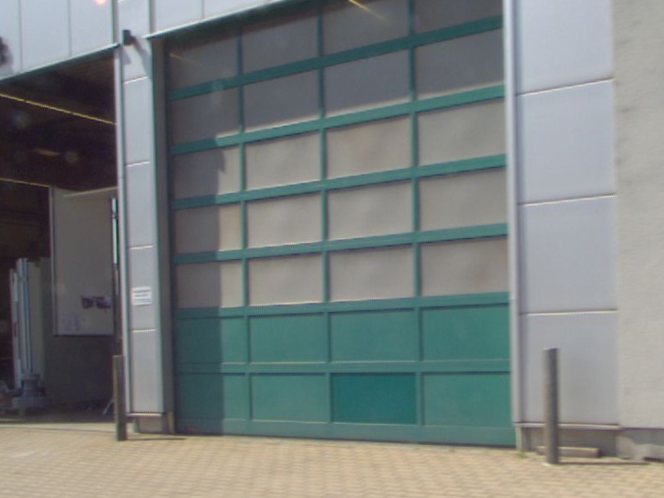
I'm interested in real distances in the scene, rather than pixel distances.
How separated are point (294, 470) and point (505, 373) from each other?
2.29 metres

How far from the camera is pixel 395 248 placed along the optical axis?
9.60m

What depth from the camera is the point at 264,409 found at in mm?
10485

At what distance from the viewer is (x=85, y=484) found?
8.11 metres

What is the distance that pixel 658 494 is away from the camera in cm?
651

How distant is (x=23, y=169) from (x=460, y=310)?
23.7 meters

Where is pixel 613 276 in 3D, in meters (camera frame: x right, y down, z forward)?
(2.54, 0.23, 7.98)

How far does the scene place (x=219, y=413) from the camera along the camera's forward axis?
1086 cm

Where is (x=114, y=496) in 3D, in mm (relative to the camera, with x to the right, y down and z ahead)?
(-1846, 2020, 7540)

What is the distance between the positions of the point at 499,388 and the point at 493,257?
4.12 ft

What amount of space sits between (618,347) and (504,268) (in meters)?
1.43

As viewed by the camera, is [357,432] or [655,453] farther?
[357,432]

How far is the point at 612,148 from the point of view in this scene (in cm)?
811

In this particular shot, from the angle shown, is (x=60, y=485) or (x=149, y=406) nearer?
(x=60, y=485)

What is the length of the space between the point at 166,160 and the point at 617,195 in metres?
5.79

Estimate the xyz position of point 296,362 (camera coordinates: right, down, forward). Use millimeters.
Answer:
(-403, 1253, 10260)

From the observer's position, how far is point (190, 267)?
11.4 metres

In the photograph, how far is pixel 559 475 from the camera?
24.0ft

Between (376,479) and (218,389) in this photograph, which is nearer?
(376,479)

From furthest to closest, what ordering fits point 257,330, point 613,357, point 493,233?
point 257,330 → point 493,233 → point 613,357

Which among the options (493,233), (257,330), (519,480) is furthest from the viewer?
(257,330)

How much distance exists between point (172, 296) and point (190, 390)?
115 centimetres

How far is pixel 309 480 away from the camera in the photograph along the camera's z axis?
25.7ft
